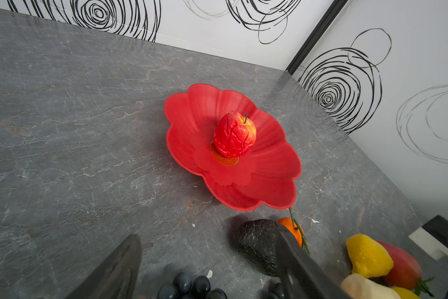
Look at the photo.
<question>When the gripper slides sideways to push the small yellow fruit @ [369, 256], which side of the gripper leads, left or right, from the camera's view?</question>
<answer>right</answer>
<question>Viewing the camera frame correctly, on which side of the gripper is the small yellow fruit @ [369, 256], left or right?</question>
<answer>right</answer>
